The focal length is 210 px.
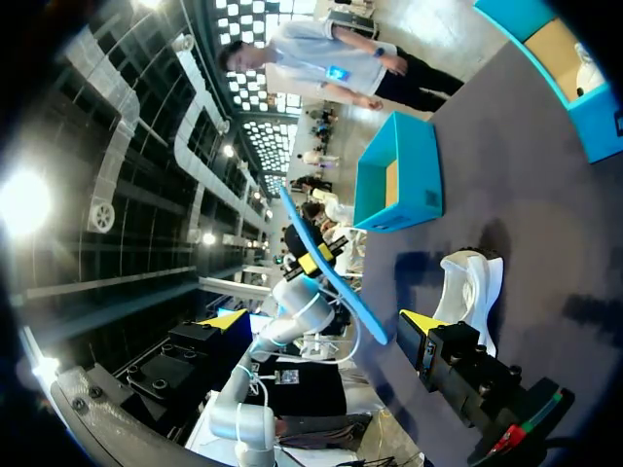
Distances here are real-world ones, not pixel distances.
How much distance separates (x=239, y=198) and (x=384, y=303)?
8352mm

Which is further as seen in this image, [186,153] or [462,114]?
[186,153]

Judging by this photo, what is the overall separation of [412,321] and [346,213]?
214.1 centimetres

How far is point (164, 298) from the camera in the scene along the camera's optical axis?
4503mm

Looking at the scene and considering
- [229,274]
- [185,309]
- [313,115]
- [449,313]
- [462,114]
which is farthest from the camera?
[229,274]

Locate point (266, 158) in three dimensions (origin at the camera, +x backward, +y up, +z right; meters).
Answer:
(-7.723, 3.339, -2.427)

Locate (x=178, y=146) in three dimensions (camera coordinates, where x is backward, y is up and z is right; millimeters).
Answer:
(-4362, 2693, -4249)

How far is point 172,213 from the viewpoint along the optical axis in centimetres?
498.8

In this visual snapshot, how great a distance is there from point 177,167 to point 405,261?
21.623 feet

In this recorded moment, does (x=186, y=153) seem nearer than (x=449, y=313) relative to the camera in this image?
No

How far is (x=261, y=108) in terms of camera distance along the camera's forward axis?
20.868ft

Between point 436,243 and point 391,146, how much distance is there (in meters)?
0.396

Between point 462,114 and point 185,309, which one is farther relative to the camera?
point 185,309

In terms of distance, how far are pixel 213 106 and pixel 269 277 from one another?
6609mm

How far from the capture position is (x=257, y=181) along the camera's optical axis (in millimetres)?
8138

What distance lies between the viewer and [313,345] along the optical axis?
4.160 metres

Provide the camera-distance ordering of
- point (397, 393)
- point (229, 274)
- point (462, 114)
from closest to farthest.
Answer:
point (462, 114), point (397, 393), point (229, 274)

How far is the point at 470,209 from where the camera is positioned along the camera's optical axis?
0.366m

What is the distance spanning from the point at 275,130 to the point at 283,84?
2.533m

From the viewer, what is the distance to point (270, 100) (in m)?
5.977

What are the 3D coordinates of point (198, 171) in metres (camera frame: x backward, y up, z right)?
(-5.594, 2.244, -4.221)

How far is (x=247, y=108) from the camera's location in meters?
6.317

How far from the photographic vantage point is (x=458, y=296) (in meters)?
0.320
